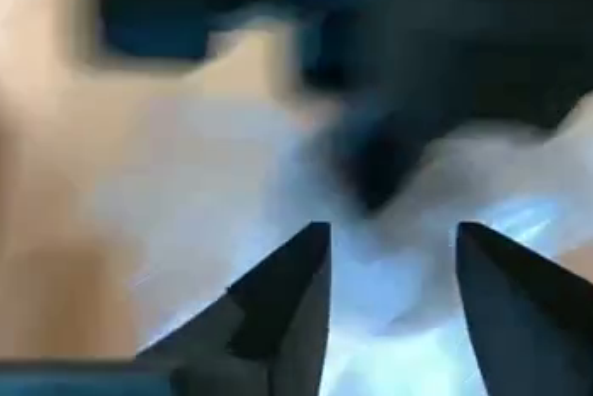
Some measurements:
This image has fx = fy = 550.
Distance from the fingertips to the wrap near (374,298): 195 millimetres.
